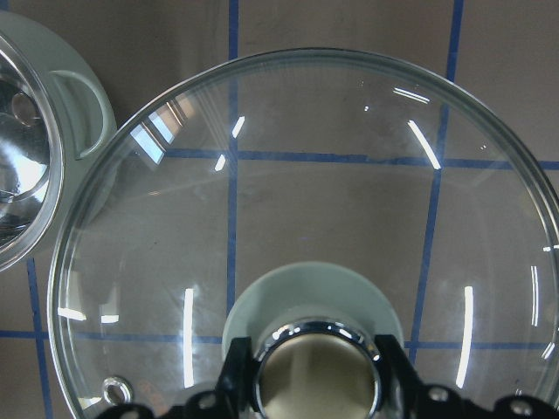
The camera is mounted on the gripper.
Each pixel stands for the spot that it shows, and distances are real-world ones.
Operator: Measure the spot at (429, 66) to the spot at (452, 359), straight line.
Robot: Around 364 millimetres
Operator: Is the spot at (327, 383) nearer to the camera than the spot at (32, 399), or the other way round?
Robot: The spot at (327, 383)
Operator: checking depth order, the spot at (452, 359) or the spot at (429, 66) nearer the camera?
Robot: The spot at (429, 66)
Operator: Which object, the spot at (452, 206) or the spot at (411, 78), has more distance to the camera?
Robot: The spot at (452, 206)
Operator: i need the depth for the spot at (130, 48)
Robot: Around 432 millimetres
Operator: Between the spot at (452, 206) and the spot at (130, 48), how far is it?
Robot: Around 399 millimetres
